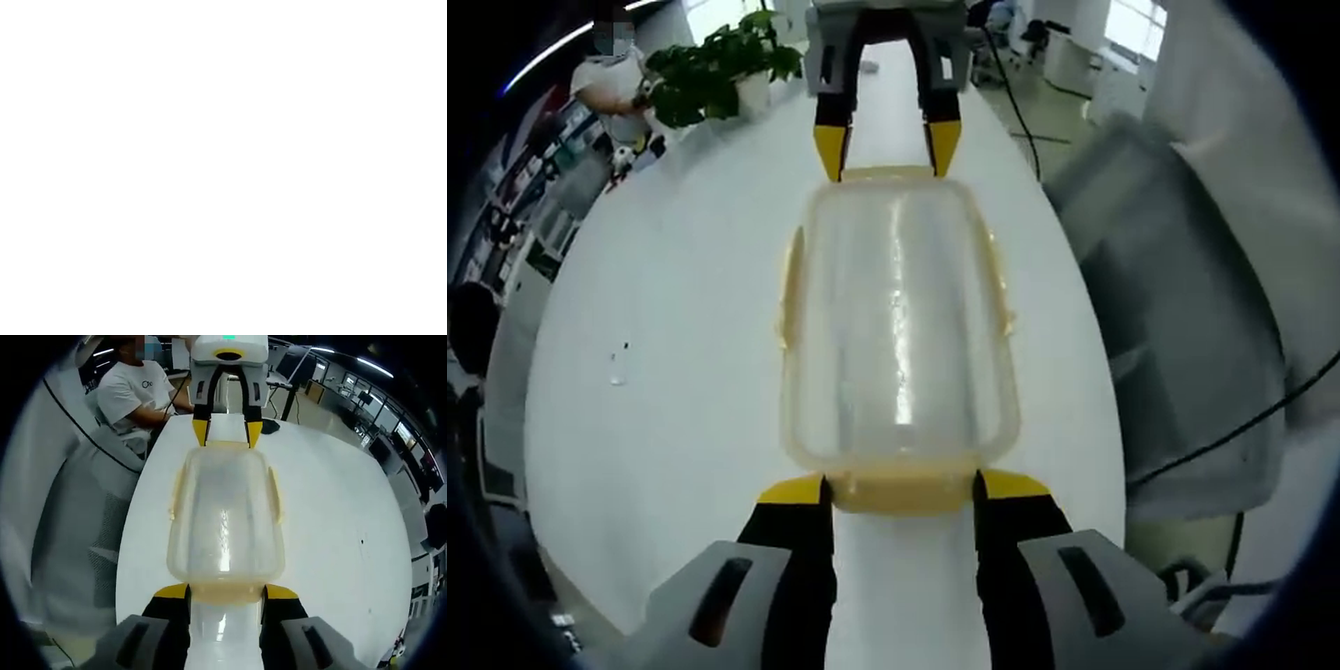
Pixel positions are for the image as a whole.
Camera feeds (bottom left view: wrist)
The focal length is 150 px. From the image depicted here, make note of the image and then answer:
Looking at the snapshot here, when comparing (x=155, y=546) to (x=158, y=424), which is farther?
(x=158, y=424)

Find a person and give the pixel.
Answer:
(136, 391)

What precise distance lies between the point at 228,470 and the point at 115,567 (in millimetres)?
317

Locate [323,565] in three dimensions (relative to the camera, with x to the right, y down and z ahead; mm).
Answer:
(208, 111, 241)

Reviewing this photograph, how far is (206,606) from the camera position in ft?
0.679

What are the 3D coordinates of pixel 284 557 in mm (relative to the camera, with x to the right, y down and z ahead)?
(113, 83, 250)

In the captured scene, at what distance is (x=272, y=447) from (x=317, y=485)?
6.70 inches

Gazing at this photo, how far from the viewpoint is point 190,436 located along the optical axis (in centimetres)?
39.6

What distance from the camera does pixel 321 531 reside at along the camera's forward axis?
0.905ft

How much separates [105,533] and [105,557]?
5.3cm

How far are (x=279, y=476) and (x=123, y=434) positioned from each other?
797 mm

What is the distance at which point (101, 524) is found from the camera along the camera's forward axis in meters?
0.238

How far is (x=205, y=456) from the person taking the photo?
0.206 meters

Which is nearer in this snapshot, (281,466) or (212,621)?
(212,621)

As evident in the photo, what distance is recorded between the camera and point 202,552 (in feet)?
0.533

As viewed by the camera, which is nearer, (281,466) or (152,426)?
(281,466)

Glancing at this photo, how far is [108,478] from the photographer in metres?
0.258

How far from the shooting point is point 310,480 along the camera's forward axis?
34.1 cm
